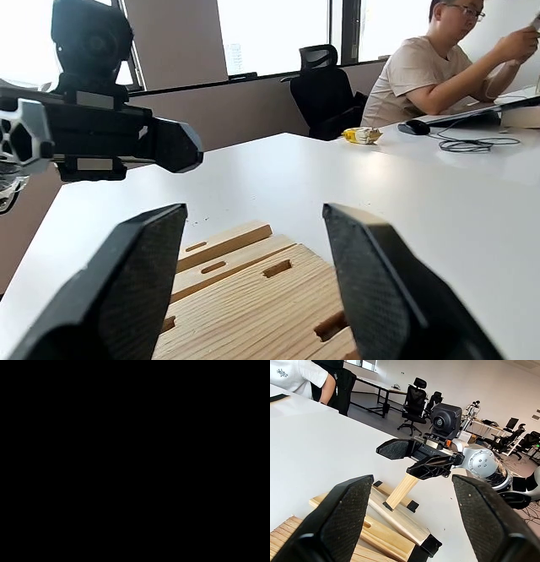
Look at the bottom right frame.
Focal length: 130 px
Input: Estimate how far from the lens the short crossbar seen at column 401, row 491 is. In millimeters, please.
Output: ~251 mm
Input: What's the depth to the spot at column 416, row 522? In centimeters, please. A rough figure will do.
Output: ~28 cm
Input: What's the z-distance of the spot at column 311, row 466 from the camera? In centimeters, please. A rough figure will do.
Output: ~33 cm
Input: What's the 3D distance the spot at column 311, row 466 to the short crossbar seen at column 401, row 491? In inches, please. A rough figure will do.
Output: ~10 in
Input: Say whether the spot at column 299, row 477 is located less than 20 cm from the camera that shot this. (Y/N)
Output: N
